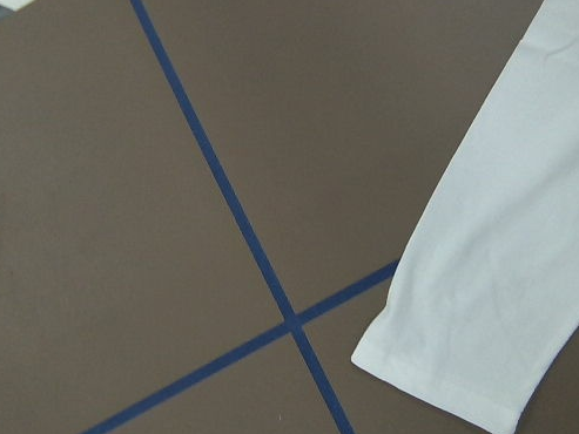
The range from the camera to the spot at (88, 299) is 19 inches.
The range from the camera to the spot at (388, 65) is 19 inches.
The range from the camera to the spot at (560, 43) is 18 inches.
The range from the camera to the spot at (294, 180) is 19 inches.
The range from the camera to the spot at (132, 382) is 18 inches.
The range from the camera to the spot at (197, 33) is 20 inches.
